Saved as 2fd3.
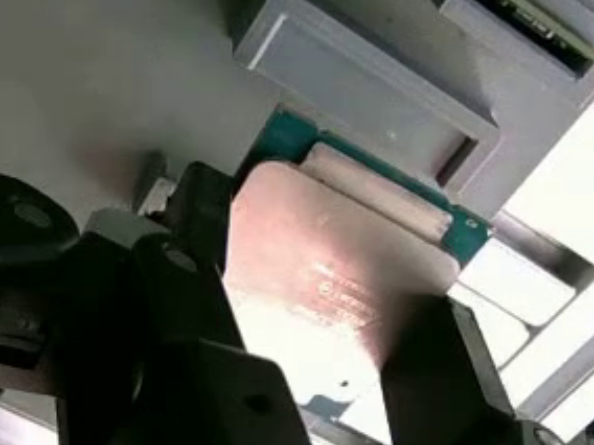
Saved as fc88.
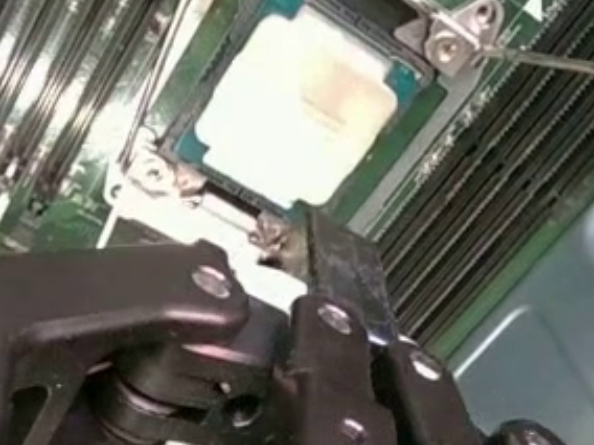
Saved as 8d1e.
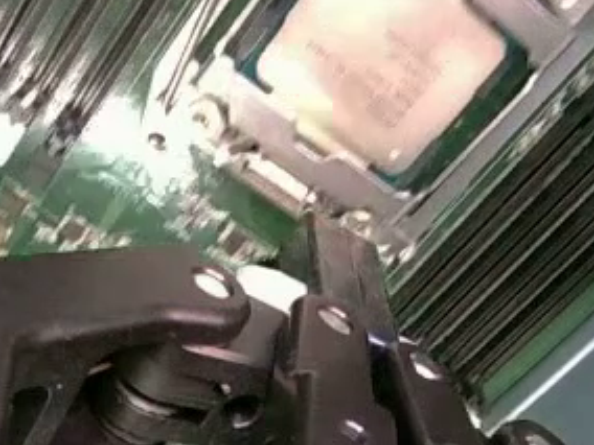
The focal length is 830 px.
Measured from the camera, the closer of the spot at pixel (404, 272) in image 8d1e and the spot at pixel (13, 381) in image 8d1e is the spot at pixel (13, 381) in image 8d1e.
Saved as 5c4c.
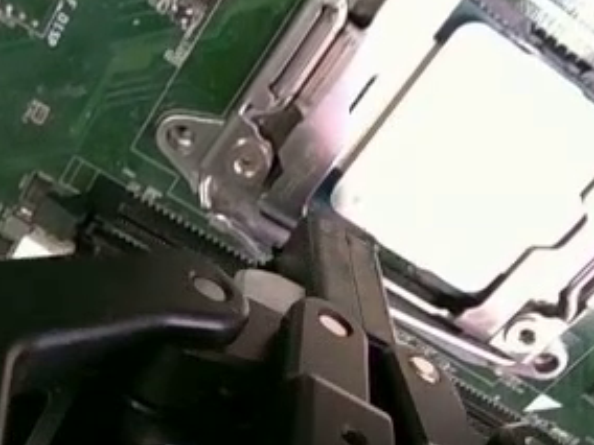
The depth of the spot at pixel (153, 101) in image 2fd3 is 18.8 cm.
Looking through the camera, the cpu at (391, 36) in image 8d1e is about 18.4 cm away.
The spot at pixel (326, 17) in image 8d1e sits 18.2 cm from the camera.
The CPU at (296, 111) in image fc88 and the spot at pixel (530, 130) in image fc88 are 6.6 cm apart.
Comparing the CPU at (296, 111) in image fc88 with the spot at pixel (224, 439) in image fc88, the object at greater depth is the CPU at (296, 111) in image fc88.
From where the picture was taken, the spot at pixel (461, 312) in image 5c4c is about 17.3 cm away.
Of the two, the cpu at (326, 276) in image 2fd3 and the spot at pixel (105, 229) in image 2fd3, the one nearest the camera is the spot at pixel (105, 229) in image 2fd3.
